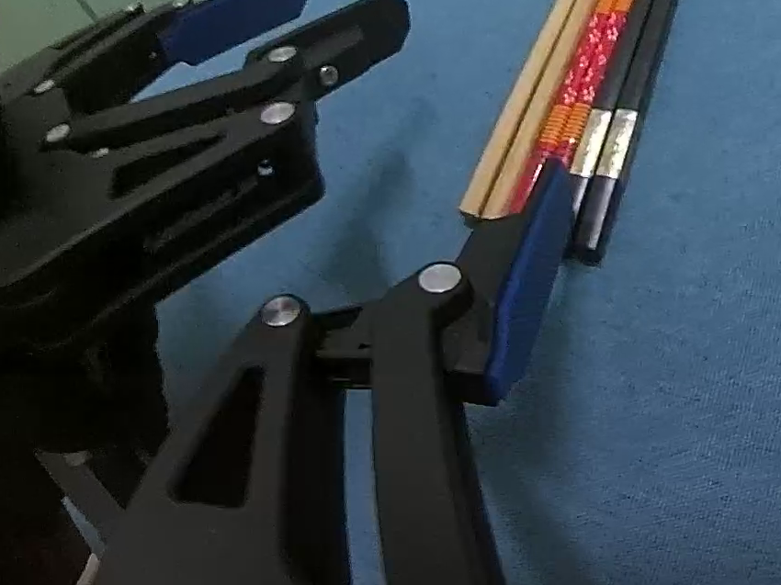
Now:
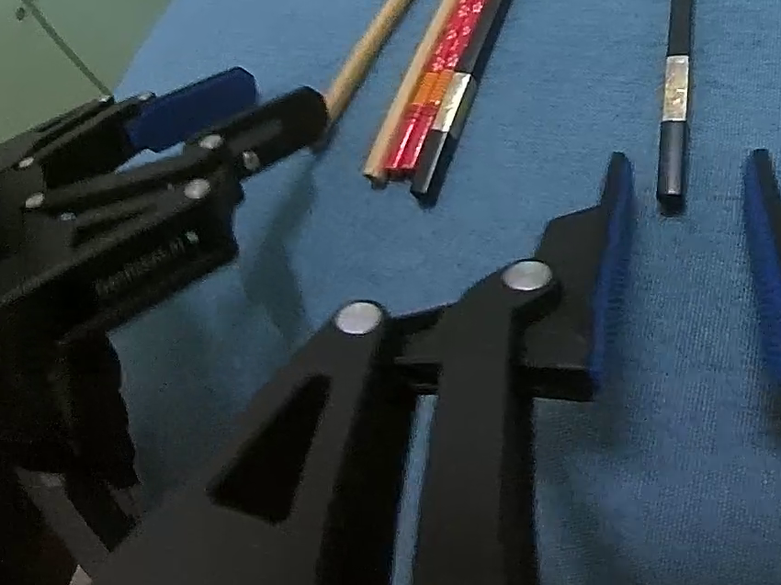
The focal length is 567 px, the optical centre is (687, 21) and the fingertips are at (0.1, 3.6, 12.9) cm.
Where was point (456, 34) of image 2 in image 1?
[588, 62]
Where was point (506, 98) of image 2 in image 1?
[661, 142]
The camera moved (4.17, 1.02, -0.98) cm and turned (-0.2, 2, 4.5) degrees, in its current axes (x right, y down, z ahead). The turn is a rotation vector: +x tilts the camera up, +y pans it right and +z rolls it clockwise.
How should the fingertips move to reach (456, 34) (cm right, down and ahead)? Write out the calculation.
Same point in image 1: (588, 62)
Lens distortion: too large to triangulate
Estimated depth ≈ 17.1 cm
Right of the camera ≈ -7.4 cm
Down from the camera ≈ 0.4 cm
From the fingertips = (right, down, depth) - fingertips = (-7.4, 0.4, 17.1) - (0.1, 3.6, 12.9) = (-7.5, -3.2, 4.2) cm
Is that point where the fingertips would close? no
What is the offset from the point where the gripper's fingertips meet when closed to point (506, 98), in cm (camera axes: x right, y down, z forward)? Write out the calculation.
Same point in image 1: (661, 142)
Lens distortion: small
With the camera's turn undone = (661, 142) rotated by (0.2, -2, -4.5) degrees = (651, 143)
Shift in x = 651 - 506 = 145 px
Pixels from centre = 651 - 687 = -36 px
Depth = (focal length · move right - pixels from centre · move ahead) / shift = (567 · 4.17 - (-36) · (-0.98)) / 145 = (2364.39 - 35.28) / 145 = 2329.11 / 145 = 16.1 cm
Right of the camera ≈ -5.3 cm
Down from the camera ≈ 2.3 cm
From the fingertips = (right, down, depth) - fingertips = (-5.3, 2.3, 16.1) - (0.1, 3.6, 12.9) = (-5.4, -1.3, 3.2) cm
Is that point where the fingertips would close? no
